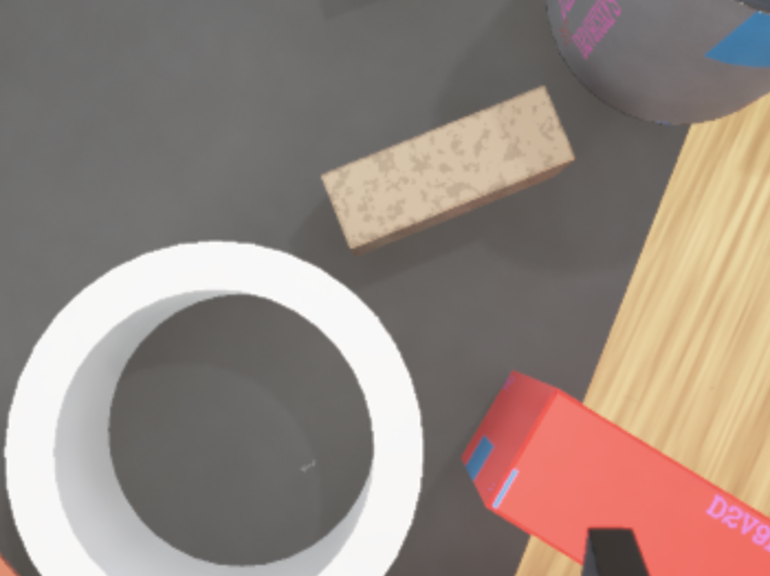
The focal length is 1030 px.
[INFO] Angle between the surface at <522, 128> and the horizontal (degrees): 0
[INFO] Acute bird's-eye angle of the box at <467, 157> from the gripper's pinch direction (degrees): 23
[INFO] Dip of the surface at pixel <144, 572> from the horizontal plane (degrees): 90
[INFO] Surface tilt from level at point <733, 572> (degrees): 0
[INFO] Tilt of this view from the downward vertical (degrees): 2
